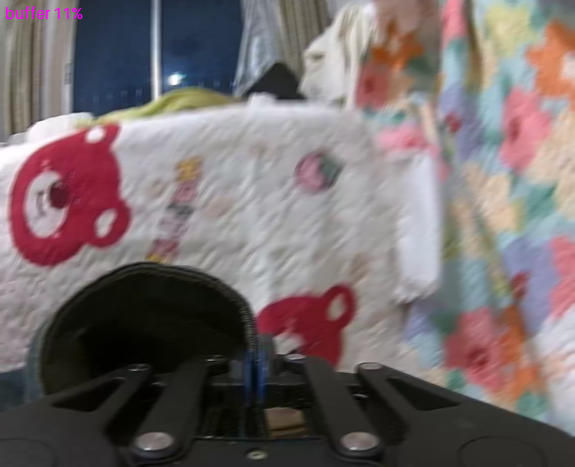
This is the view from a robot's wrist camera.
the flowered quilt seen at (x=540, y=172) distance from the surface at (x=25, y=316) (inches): 34.3
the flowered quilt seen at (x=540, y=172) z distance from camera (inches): 17.3
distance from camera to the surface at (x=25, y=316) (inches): 17.7
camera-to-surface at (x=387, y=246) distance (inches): 22.6
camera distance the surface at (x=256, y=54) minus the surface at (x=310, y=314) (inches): 68.6
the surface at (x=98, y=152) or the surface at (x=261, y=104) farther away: surface at (x=261, y=104)
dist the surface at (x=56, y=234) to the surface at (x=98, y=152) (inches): 5.8
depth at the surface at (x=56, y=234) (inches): 18.3
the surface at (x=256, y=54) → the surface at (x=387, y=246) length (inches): 86.1
